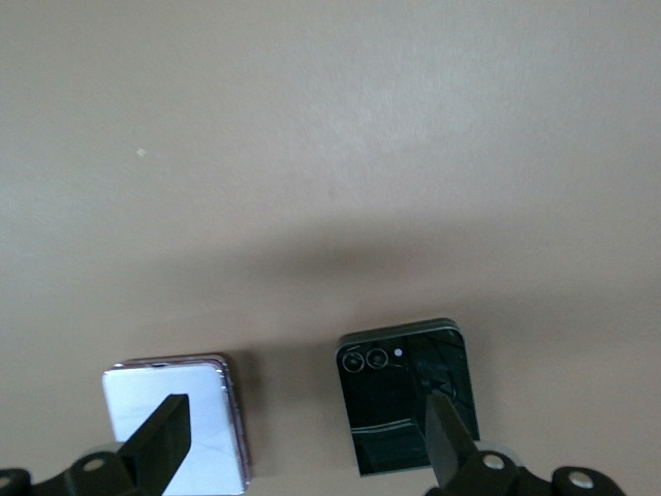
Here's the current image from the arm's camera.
what's the real distance the pale-lilac phone at (212, 424) to the squarish black phone at (409, 398)
A rough figure will do. Spell it out. One hundred thirteen millimetres.
What's the camera depth reading for the squarish black phone at (409, 398)? A rough figure will do. Spell it out. Two hundred twenty millimetres.
What's the camera depth reading for the spot at (439, 184)? A rough figure will do. Spell it out. Two hundred fourteen millimetres.
Need depth of the pale-lilac phone at (212, 424) from the camera. A rough figure will do. Spell it out. Two hundred twenty-eight millimetres.
